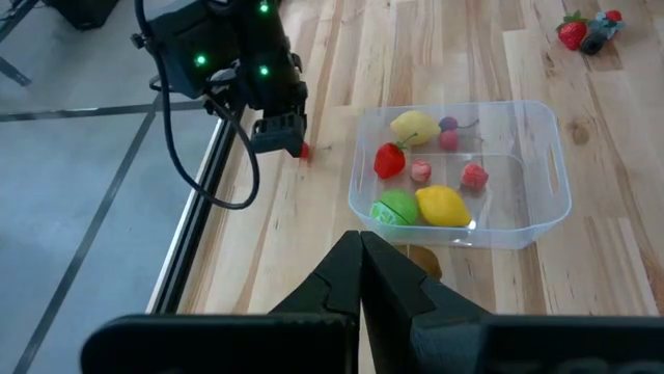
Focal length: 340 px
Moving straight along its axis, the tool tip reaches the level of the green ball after 0.25 m.
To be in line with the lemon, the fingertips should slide 0.10 m right.
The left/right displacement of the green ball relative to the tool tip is 0.05 m right.
